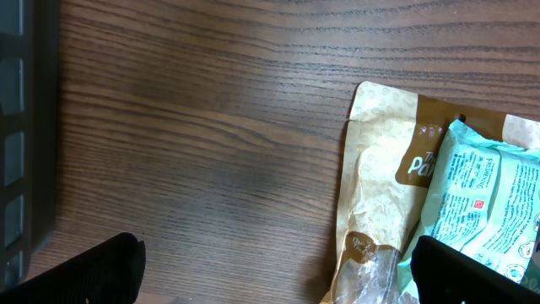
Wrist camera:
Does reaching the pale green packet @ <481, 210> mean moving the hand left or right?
right

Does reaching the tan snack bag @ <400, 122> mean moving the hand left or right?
right

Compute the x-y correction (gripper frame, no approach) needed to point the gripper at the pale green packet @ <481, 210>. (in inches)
right 5.4, down 1.5

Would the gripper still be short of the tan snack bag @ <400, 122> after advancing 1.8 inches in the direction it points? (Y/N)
Y.

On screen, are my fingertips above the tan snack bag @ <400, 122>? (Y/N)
N.

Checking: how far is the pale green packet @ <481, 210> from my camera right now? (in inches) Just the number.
6.9

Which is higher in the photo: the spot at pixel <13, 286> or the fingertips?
The fingertips.

